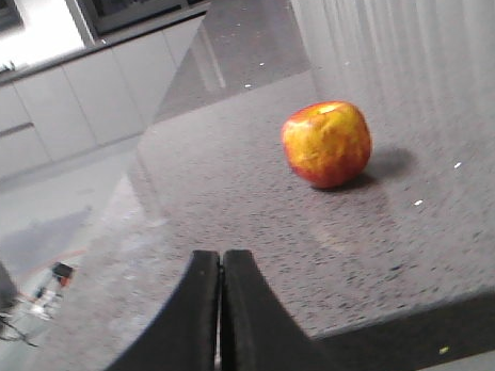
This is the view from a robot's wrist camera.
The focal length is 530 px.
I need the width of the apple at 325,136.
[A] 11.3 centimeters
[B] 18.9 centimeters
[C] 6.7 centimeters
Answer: [C] 6.7 centimeters
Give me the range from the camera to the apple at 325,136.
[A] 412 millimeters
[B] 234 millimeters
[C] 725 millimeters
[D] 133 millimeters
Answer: [A] 412 millimeters
